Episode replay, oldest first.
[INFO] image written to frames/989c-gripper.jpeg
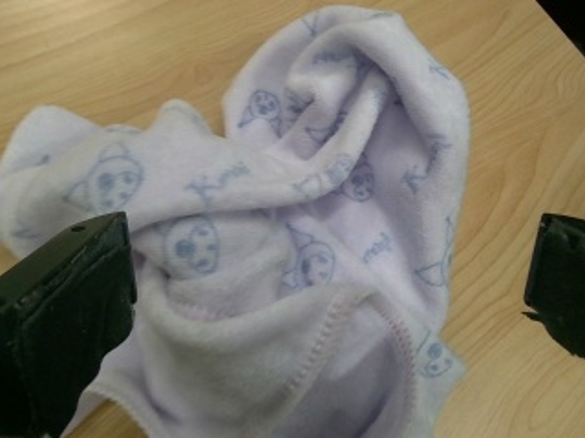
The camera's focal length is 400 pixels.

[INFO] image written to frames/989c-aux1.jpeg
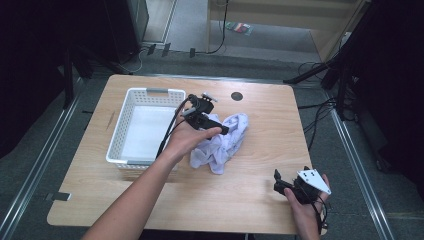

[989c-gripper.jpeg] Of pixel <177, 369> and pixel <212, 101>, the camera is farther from pixel <212, 101>.
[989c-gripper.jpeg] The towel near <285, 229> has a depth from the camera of 14.7 centimetres.
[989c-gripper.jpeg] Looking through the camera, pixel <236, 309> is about 12.6 centimetres away.
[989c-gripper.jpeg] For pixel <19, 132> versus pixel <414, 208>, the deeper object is pixel <19, 132>.
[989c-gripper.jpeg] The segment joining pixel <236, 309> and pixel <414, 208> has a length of 8.1 centimetres.
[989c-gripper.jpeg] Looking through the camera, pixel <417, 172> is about 15.8 centimetres away.
